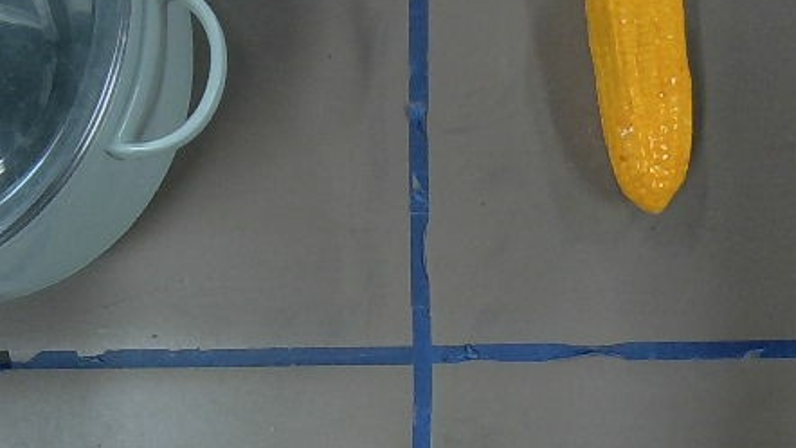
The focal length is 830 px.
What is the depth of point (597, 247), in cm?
44.8
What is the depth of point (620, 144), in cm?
41.6
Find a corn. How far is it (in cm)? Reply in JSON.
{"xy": [634, 6], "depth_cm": 40.2}
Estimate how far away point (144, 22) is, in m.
0.324
